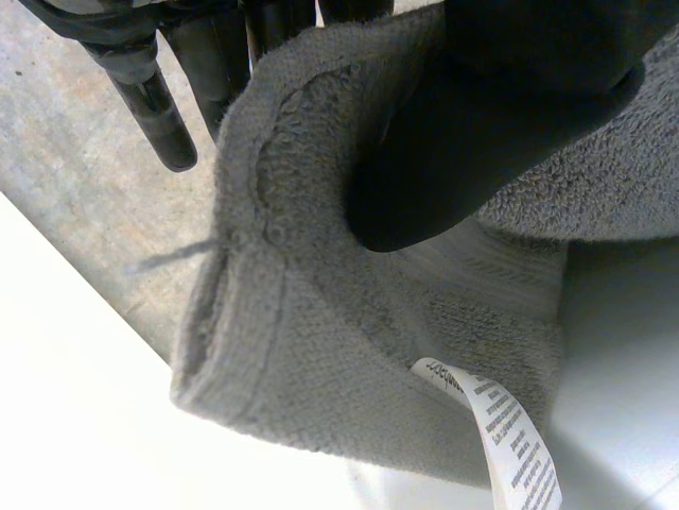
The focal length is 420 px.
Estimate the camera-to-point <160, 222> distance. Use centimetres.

The range from the camera to point <160, 222> is 61.4 centimetres.

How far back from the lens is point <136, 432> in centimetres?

From where the picture was taken, point <136, 432> is about 56.9 centimetres away.

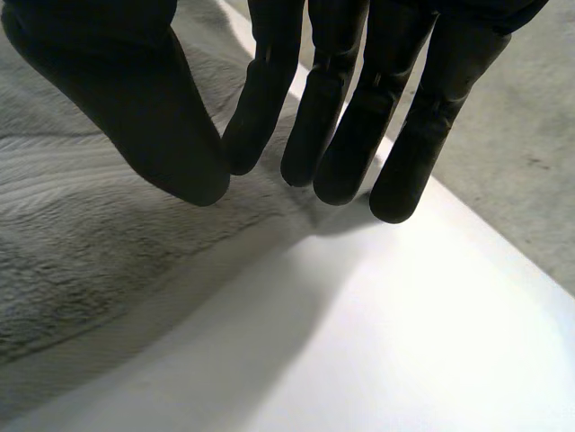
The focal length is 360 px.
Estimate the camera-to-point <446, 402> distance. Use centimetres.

The range from the camera to point <446, 402> is 18.1 centimetres.

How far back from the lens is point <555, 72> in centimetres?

From where the picture was taken, point <555, 72> is about 46.9 centimetres away.

